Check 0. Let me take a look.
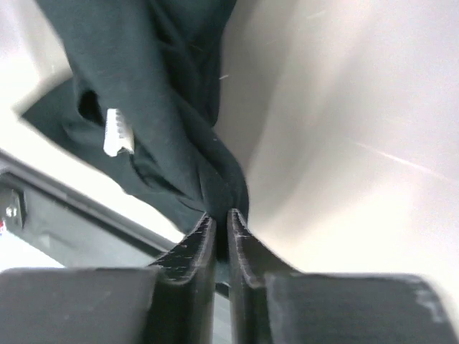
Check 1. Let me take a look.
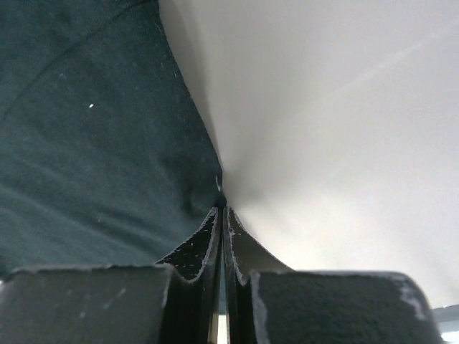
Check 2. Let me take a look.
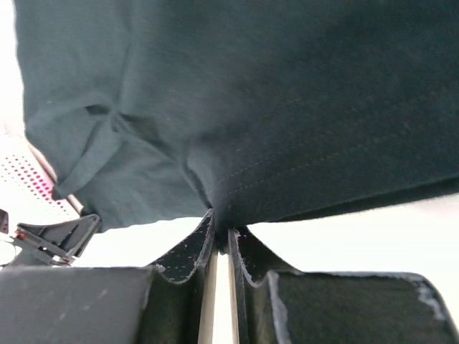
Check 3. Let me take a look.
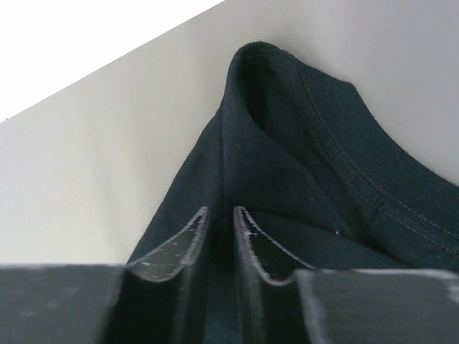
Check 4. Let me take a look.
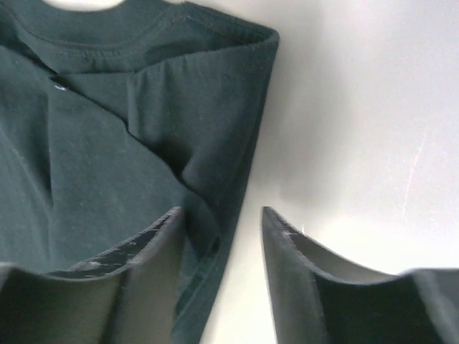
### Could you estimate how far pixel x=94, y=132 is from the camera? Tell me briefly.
Looks like 6.9 inches.

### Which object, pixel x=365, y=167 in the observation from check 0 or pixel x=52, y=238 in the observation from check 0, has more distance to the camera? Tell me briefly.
Probably pixel x=52, y=238 in the observation from check 0.

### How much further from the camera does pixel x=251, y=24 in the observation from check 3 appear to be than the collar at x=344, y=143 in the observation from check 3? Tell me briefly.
0.9 inches.

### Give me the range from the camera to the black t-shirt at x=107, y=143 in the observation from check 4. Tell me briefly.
Somewhere near 6.9 inches.

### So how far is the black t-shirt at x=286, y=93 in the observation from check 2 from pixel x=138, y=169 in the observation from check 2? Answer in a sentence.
The distance is about 7.4 inches.

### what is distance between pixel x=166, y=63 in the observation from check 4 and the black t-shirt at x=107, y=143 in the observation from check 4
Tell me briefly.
Roughly 2.6 inches in a straight line.

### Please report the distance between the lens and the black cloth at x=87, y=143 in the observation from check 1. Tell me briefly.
Depth: 5.3 inches.

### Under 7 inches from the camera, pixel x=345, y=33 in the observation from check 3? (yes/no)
Yes.

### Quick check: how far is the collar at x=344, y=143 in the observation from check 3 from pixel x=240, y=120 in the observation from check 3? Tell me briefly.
Around 1.9 inches, point to point.

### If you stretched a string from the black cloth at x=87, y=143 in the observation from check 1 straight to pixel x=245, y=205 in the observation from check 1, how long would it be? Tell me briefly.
Looks like 3.4 inches.

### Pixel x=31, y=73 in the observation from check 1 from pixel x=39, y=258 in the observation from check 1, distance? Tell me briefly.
Looks like 6.0 inches.

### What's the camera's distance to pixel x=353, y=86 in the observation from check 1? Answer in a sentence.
Its depth is about 4.1 inches.

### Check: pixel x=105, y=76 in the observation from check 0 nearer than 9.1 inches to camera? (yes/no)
Yes.

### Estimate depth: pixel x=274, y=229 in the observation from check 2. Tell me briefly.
Somewhere near 7.2 inches.

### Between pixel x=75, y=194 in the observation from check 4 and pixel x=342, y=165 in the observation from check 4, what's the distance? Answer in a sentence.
They're about 6.8 inches apart.

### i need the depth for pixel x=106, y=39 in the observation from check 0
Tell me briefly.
Maybe 6.3 inches.

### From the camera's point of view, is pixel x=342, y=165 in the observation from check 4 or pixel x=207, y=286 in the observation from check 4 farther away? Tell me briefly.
Pixel x=207, y=286 in the observation from check 4.

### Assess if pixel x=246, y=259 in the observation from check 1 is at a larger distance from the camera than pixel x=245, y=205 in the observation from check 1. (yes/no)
No.

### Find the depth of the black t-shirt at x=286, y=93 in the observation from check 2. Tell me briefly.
4.8 inches or so.

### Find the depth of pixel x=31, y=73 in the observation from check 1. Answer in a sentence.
Pixel x=31, y=73 in the observation from check 1 sits about 4.5 inches away.

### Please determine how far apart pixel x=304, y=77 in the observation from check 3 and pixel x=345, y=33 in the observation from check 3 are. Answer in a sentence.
I get 1.1 inches.

